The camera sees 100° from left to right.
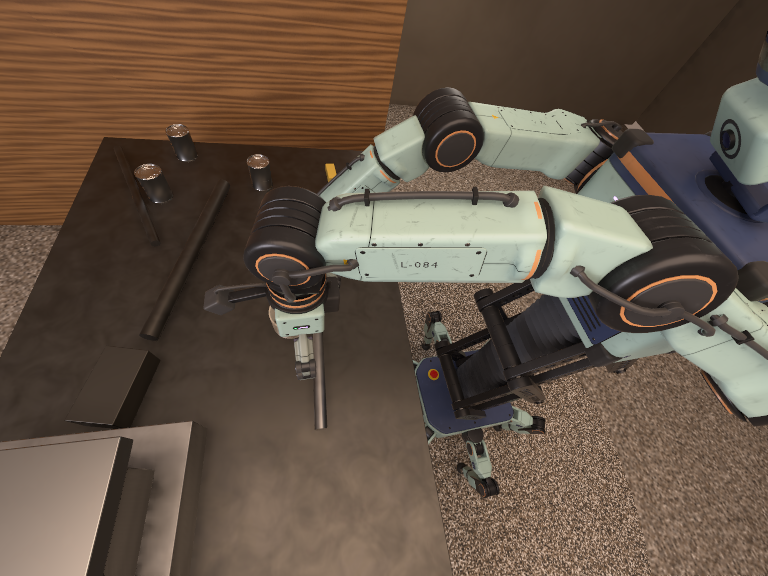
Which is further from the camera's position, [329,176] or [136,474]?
[329,176]

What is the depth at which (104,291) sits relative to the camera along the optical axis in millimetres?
752

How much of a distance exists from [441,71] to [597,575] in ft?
11.014

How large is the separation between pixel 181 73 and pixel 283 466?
142.2cm

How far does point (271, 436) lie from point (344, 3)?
136.1 centimetres

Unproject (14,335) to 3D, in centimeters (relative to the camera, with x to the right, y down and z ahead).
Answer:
(-76.9, 9.9, 67.3)

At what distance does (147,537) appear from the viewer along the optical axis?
1.576 feet

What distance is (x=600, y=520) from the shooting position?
56.80 inches

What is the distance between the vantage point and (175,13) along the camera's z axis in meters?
1.073

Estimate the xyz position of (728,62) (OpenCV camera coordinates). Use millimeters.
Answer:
(2926, -1916, 2747)

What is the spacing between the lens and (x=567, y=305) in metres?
0.631

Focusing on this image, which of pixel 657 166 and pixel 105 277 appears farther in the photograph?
pixel 105 277

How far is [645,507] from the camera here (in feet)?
4.926

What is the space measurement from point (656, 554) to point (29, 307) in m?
2.366

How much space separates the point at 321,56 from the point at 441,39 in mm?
1813

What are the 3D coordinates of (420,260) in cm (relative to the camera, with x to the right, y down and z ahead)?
(3.0, -2.3, 26.7)

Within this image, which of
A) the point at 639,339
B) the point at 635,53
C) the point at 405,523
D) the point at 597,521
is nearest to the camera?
the point at 639,339

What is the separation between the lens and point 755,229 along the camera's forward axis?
16.15 inches

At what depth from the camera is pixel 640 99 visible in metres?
3.232

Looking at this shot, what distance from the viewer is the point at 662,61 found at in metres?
2.931

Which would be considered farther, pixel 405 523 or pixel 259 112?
pixel 259 112

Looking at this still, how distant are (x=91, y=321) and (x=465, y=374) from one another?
1.096 metres

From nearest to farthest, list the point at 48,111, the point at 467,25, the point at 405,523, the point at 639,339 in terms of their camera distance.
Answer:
the point at 639,339 < the point at 405,523 < the point at 48,111 < the point at 467,25
